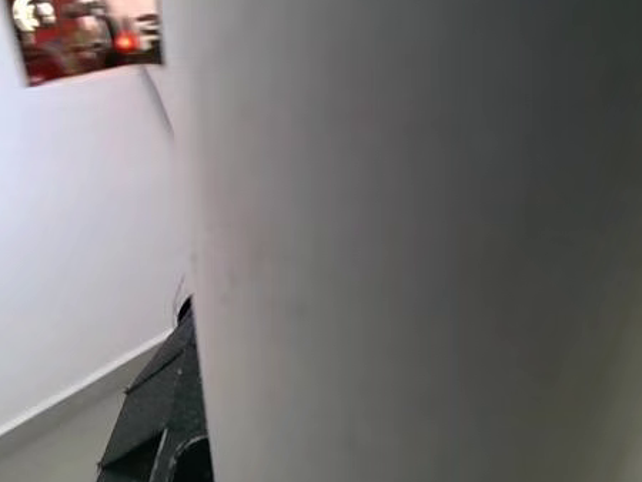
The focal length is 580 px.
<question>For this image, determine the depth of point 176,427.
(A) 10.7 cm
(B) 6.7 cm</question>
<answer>(B) 6.7 cm</answer>
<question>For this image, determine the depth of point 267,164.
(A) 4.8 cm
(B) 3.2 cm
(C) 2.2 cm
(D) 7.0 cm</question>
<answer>(A) 4.8 cm</answer>
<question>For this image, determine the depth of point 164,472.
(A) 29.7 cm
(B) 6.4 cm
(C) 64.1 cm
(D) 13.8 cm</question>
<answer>(B) 6.4 cm</answer>
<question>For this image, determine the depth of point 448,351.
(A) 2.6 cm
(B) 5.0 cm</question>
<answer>(B) 5.0 cm</answer>
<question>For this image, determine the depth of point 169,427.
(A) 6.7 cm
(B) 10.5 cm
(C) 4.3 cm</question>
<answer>(A) 6.7 cm</answer>
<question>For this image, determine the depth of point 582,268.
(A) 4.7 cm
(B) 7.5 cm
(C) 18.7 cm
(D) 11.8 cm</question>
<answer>(A) 4.7 cm</answer>
